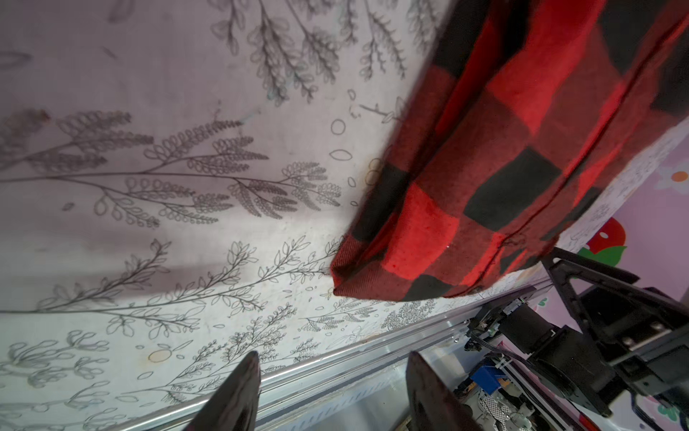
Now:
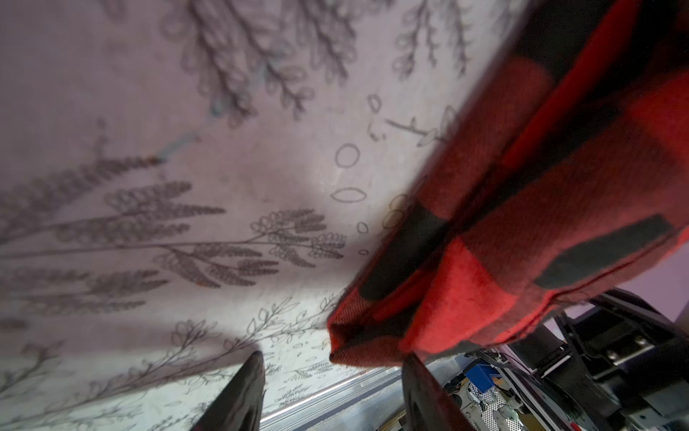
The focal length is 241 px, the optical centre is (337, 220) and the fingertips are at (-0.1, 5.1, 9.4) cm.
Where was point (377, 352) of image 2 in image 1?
[367, 276]
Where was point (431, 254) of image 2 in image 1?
[400, 200]
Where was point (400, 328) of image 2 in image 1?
[381, 254]
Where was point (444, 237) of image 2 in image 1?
[407, 186]
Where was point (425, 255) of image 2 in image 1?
[396, 201]
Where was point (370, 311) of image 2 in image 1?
[362, 253]
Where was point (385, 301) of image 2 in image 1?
[371, 243]
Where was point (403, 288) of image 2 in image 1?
[383, 230]
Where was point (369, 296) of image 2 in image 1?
[360, 236]
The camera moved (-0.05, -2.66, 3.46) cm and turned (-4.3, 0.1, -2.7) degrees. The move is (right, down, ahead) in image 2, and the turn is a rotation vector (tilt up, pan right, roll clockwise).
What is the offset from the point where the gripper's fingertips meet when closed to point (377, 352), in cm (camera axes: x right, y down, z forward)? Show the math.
In image 1: (367, 276)
Lens distortion: small
Without the rotation = (367, 276) rotated by (4.3, -0.1, 2.7) degrees = (364, 259)
Disparity in y = 259 - 352 = -93 px
Pixels from centre = 259 - 220 = 39 px
Depth = (focal length * move down - pixels from centre * move ahead) / disparity = (241 * (-2.66) - 39 * 3.46) / (-93) = (-641.06 - 134.94) / (-93) = -776 / (-93) = 8.3 cm
Right of the camera ≈ 1.4 cm
Down from the camera ≈ 4.3 cm
From the fingertips = (right, down, depth) - fingertips = (1.4, 4.3, 8.3) - (-0.1, 5.1, 9.4) = (1.5, -0.8, -1.1) cm
Is that point where the fingertips would close? maybe
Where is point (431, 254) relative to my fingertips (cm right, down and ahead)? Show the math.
In image 1: (400, 200)
Lens distortion: small
Without the rotation = (400, 200) rotated by (4.3, -0.1, 2.7) degrees = (401, 185)
Disparity in y = 185 - 254 = -69 px
Pixels from centre = 185 - 220 = -35 px
Depth = (focal length * move down - pixels from centre * move ahead) / disparity = (241 * (-2.66) - (-35) * 3.46) / (-69) = (-641.06 - (-121.1)) / (-69) = -519.96 / (-69) = 7.5 cm
Right of the camera = (x - centre x) * depth / focal length = (431 - 337) * 7.5 / 241 = 2.9 cm
Down from the camera = (y - centre y) * depth / focal length = (254 - 220) * 7.5 / 241 = 1.1 cm
From the fingertips = (right, down, depth) - fingertips = (2.9, 1.1, 7.5) - (-0.1, 5.1, 9.4) = (3.0, -4.0, -1.9) cm
Is that point where the fingertips would close? no
